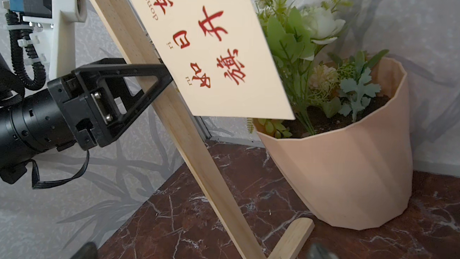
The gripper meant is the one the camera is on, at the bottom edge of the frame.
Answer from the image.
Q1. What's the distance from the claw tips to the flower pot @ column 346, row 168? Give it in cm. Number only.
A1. 25.9

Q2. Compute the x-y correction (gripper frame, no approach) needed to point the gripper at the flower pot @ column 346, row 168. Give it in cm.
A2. right 17.3, down 9.2

